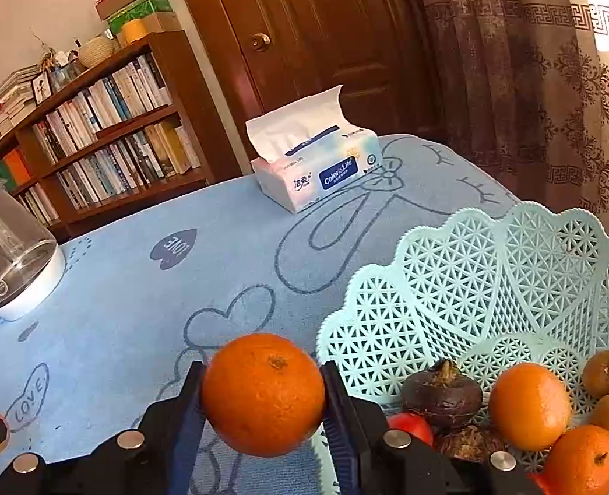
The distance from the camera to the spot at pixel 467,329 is 19.7 cm.
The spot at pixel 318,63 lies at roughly 116.0 cm from the camera.
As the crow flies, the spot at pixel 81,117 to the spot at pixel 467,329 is 149.0 cm.
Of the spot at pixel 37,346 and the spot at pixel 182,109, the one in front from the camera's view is the spot at pixel 37,346.
